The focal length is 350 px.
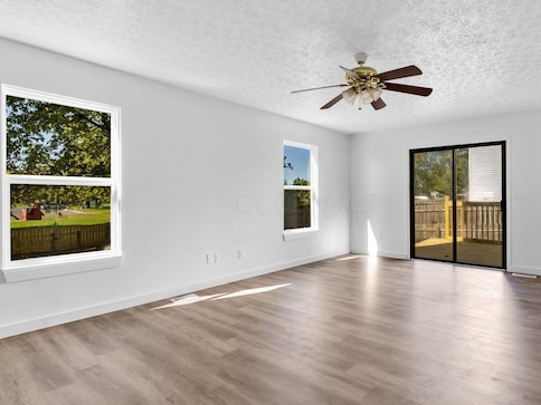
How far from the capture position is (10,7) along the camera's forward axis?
278 cm

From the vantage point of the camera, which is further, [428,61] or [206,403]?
[428,61]

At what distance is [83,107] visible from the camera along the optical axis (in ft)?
12.7

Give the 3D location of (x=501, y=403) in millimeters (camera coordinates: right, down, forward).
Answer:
(1361, 1187, 1959)

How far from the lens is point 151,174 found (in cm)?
428

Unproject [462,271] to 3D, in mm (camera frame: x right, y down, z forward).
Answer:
(3056, 1107, 5356)

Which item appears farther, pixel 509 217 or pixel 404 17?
pixel 509 217

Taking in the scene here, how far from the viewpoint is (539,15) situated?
2454 mm

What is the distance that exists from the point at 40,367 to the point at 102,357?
389 mm

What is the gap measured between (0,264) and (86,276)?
2.32 feet

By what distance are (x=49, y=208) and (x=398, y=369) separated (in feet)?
11.5

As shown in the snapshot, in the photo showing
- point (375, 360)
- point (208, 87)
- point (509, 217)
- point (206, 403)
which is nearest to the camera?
point (206, 403)

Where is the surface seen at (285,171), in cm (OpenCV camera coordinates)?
(28, -54, 616)

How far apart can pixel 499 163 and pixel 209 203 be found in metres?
4.76

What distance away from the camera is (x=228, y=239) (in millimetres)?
5119

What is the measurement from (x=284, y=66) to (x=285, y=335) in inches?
104

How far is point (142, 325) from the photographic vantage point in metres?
3.53

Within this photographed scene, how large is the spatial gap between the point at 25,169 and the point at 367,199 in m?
5.63

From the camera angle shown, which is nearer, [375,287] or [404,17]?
[404,17]

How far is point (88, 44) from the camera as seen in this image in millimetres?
3347

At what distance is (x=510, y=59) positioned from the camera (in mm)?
3268

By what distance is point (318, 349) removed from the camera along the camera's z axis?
111 inches

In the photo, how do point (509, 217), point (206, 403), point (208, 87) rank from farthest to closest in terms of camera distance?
point (509, 217), point (208, 87), point (206, 403)
